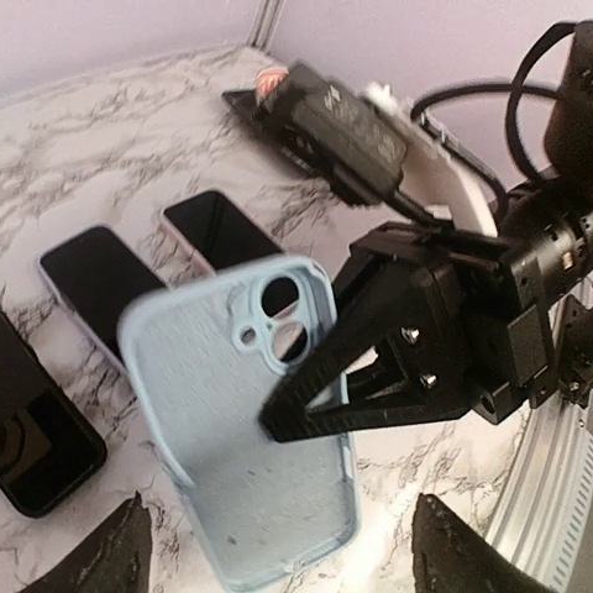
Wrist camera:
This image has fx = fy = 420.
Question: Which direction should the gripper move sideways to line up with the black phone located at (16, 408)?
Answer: Left.

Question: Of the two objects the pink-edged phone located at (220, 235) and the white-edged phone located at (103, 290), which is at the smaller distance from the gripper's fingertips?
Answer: The white-edged phone.

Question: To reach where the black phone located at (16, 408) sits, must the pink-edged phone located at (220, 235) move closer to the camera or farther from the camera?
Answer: Closer.

